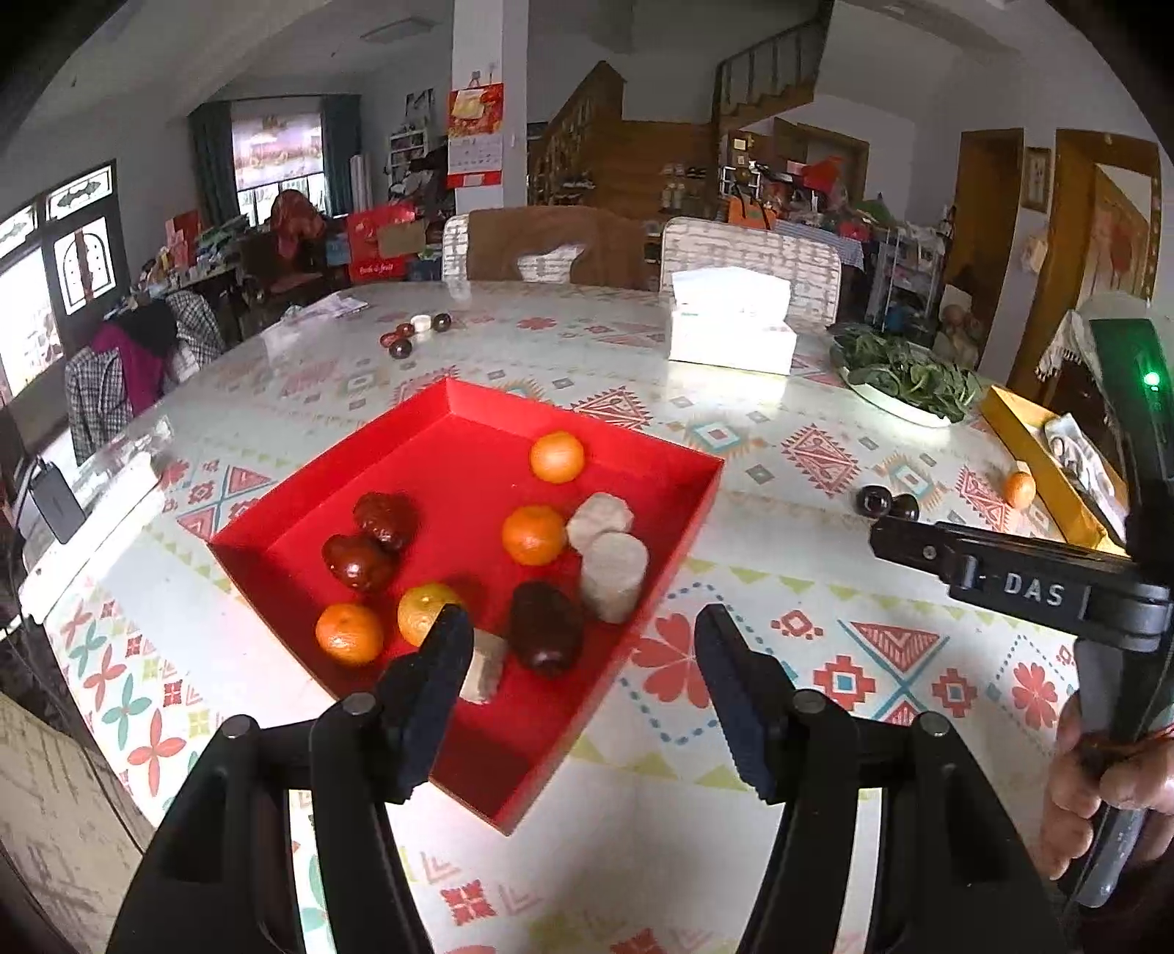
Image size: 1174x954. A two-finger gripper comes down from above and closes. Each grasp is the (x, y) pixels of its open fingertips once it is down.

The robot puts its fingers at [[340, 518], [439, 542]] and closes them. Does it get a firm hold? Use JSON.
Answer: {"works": true}

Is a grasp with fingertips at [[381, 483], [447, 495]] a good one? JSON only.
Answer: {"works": false, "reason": "misses"}

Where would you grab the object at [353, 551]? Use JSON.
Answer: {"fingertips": [[322, 586], [423, 517]]}

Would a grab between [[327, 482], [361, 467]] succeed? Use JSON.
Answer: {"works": false, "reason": "too_narrow"}

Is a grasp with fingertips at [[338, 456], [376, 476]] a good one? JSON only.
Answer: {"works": true}

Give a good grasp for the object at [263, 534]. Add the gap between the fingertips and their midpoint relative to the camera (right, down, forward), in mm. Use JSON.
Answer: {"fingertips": [[285, 700], [332, 644]], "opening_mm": 39, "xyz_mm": [-131, 84, 173]}

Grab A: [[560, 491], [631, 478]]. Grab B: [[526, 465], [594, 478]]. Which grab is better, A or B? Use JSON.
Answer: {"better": "B", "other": "slips"}

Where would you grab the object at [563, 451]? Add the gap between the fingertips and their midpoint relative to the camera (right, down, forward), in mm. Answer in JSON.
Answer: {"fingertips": [[521, 478], [593, 468]], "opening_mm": 48, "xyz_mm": [-18, -14, 299]}

